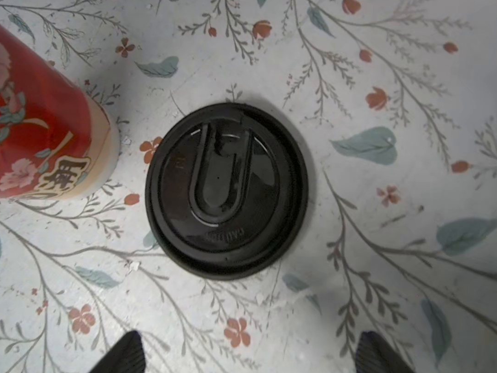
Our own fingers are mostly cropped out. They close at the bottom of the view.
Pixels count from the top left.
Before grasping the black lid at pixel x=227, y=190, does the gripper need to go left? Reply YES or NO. YES
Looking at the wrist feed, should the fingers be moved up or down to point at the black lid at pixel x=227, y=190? Camera frame says up.
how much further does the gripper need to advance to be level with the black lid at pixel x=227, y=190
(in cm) 7.2 centimeters or so.
